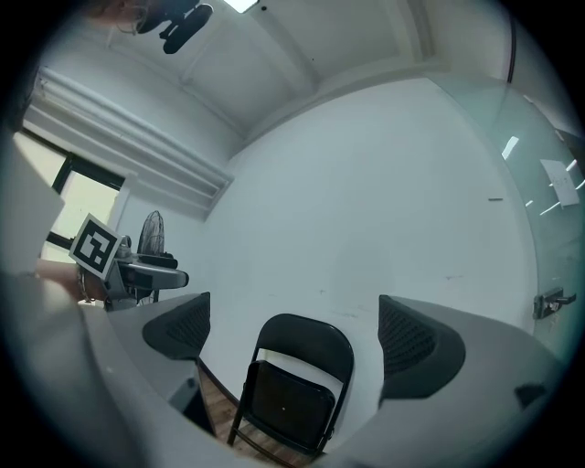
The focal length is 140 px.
Find the backrest. Give the pixel, then the depth in millimeters. (x=306, y=336), 491 mm
